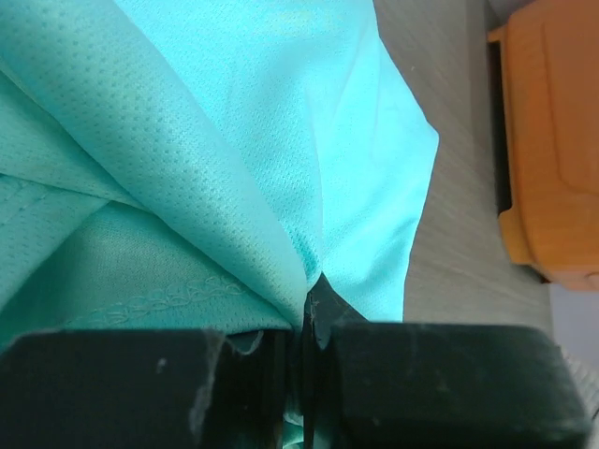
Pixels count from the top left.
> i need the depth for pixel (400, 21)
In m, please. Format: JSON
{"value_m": 0.287}
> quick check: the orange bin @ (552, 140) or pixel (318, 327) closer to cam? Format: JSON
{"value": "pixel (318, 327)"}
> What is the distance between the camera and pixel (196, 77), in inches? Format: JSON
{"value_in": 4.6}
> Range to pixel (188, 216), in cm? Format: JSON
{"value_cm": 8.5}
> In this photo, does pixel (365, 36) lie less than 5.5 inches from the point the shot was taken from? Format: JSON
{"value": false}
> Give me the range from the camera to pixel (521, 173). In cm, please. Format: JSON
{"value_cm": 39.3}
